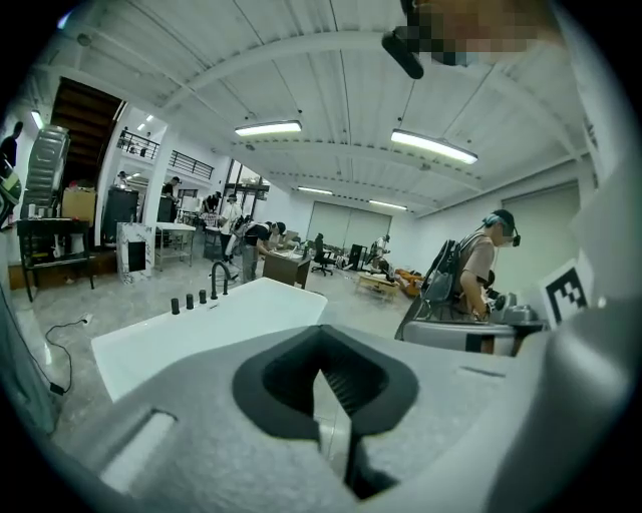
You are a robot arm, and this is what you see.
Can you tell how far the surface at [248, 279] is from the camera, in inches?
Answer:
98.8 in
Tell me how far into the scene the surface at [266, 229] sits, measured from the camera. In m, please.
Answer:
2.337 m
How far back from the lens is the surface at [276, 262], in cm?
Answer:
189.9 cm
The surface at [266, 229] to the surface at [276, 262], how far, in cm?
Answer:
73.1 cm
